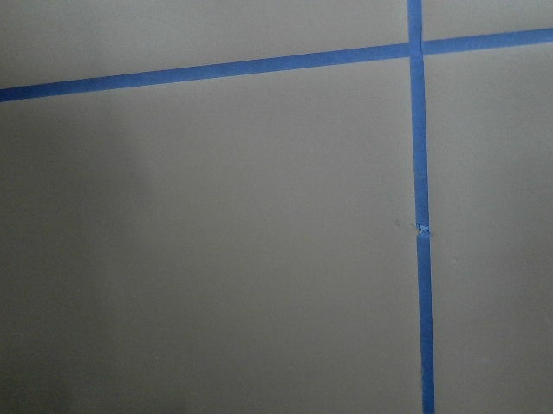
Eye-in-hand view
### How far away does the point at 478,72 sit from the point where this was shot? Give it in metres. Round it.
0.29

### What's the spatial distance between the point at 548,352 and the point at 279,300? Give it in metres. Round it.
0.22

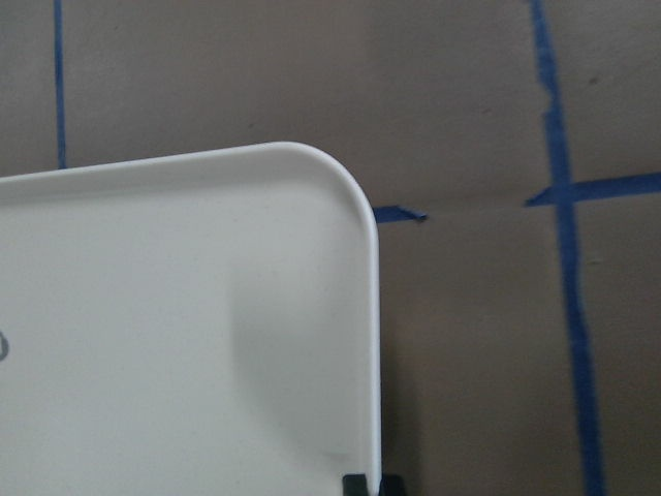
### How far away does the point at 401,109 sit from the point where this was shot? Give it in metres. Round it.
0.29

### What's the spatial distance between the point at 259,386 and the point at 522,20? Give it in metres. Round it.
0.24

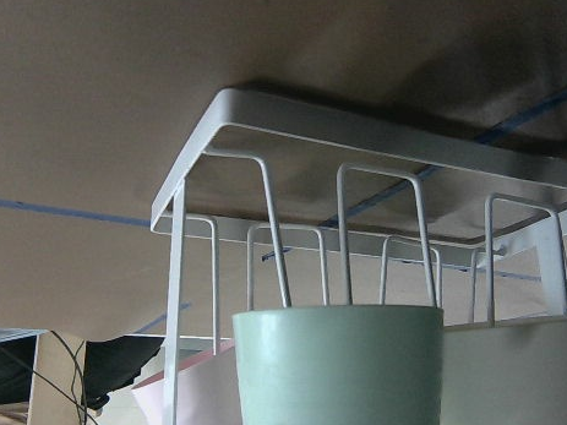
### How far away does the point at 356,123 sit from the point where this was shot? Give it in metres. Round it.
0.23

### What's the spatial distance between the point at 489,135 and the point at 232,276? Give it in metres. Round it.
0.27

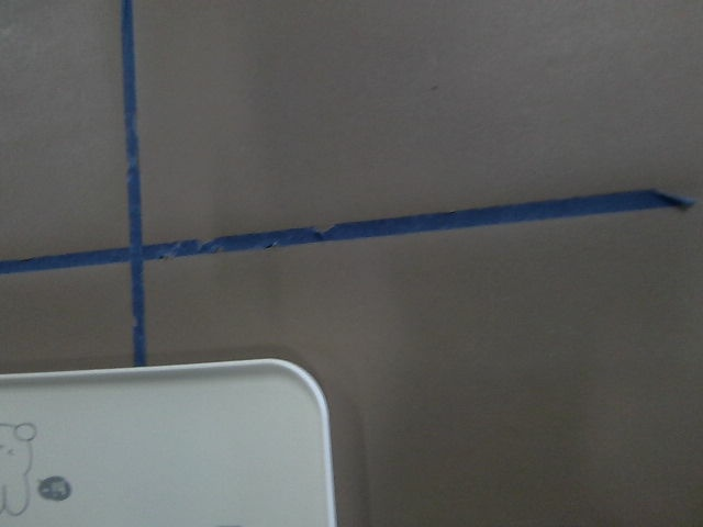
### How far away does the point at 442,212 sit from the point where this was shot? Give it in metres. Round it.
0.28

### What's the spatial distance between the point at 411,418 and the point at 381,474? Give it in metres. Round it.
0.04

